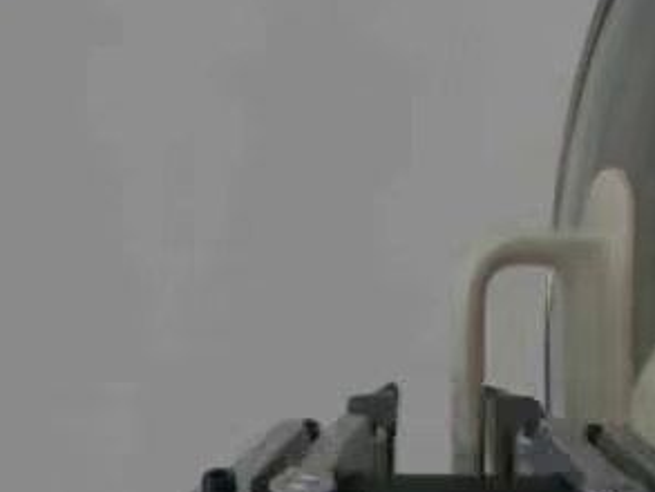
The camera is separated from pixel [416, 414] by 51 cm.
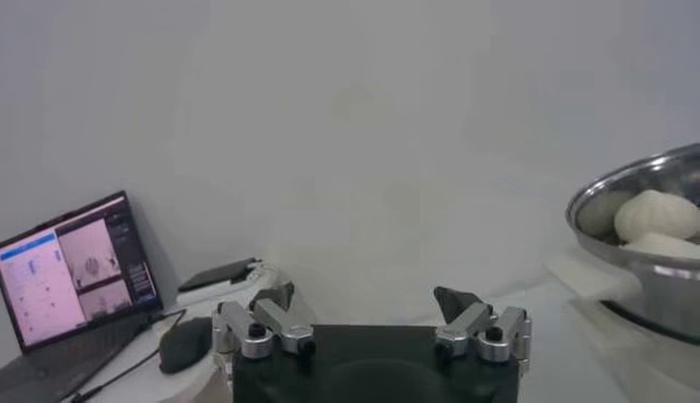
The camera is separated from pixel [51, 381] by 56 cm.
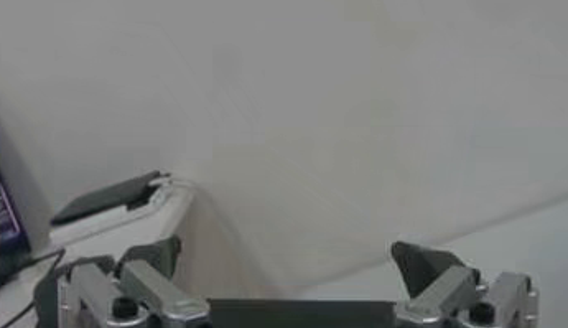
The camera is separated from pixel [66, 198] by 78 cm.
